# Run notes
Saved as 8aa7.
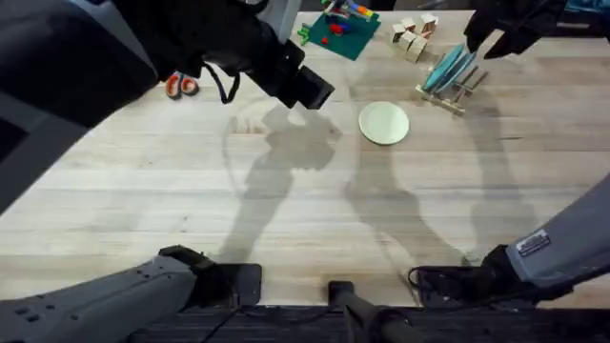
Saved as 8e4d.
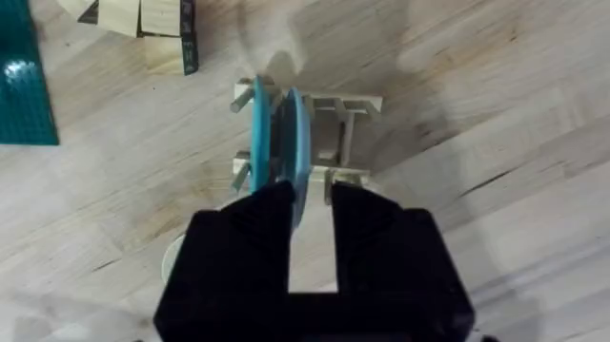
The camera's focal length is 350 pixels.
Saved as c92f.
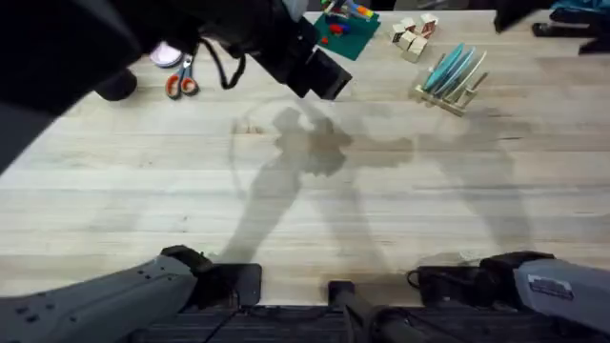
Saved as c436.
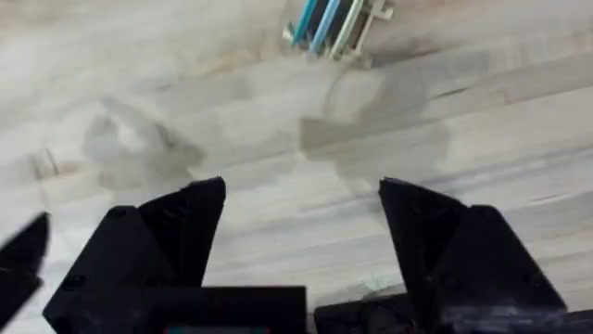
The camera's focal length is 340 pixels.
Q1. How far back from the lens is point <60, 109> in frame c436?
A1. approx. 527 millimeters

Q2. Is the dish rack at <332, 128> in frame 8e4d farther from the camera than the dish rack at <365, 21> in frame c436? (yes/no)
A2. no

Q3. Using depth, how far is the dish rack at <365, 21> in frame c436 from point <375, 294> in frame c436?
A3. approx. 394 millimeters

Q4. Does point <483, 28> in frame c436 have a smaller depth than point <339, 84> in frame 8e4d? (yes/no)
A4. no

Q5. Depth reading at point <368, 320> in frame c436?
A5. approx. 506 millimeters

